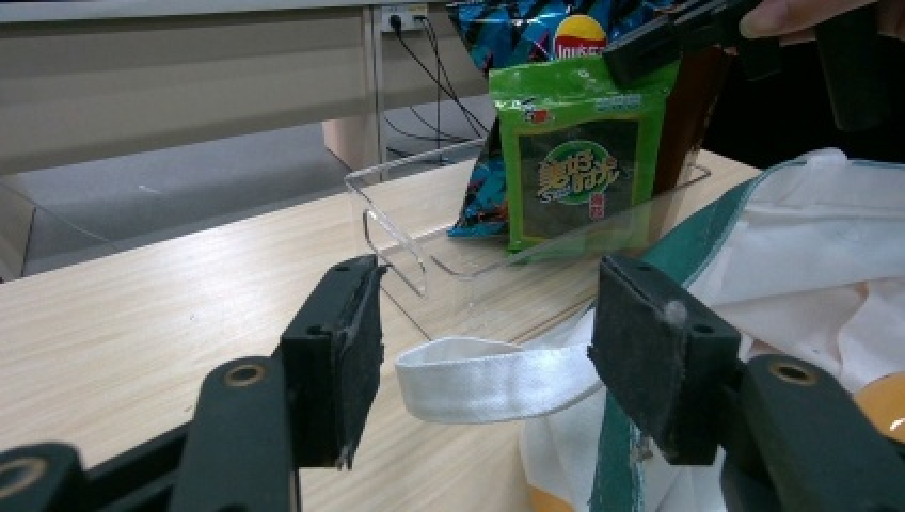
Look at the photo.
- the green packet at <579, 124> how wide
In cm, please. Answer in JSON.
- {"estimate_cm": 10.5}
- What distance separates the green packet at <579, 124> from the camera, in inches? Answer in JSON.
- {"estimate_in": 12.3}
